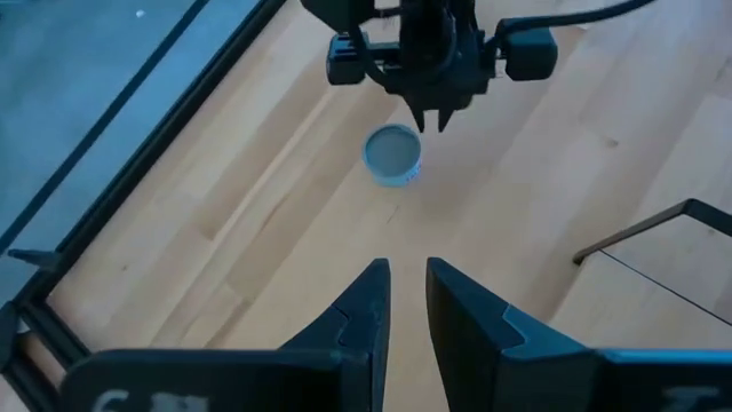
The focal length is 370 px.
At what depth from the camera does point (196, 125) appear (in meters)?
0.507

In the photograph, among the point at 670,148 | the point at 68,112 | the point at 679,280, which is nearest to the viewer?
the point at 679,280

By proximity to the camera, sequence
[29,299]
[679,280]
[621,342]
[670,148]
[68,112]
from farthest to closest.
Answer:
1. [68,112]
2. [29,299]
3. [670,148]
4. [679,280]
5. [621,342]

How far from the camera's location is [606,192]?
0.386 m

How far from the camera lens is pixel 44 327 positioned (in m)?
0.447

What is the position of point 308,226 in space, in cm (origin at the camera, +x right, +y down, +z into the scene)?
(-7.2, 1.9, 43.7)

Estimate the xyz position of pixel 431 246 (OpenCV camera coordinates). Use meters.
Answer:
(0.068, 0.040, 0.404)

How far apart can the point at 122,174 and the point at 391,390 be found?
439 mm

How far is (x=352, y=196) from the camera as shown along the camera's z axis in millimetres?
438

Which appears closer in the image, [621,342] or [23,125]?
[621,342]

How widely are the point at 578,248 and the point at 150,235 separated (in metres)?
0.505

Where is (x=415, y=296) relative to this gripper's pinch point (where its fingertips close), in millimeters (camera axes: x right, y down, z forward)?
(39, 73, 283)

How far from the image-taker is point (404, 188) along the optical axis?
42.8cm

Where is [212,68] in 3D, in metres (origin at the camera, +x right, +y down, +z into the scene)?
(-0.218, -0.197, 0.512)

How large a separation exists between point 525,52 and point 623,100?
206 mm

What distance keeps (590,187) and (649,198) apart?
0.056 m

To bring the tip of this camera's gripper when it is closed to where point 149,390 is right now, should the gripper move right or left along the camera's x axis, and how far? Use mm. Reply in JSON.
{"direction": "left", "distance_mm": 32}

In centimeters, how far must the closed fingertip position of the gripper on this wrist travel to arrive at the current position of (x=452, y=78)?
22.1

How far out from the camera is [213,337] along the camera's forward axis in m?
0.421

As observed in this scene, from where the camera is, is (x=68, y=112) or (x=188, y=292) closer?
(x=188, y=292)

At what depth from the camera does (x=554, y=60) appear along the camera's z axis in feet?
0.938

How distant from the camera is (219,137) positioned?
0.496 meters

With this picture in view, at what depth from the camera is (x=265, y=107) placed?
49.5 centimetres

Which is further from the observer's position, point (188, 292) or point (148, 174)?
point (148, 174)

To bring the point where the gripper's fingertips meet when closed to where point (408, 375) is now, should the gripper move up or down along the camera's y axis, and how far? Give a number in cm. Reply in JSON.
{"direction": "down", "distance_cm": 14.9}

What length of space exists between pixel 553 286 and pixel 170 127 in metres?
0.509

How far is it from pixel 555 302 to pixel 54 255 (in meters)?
0.590
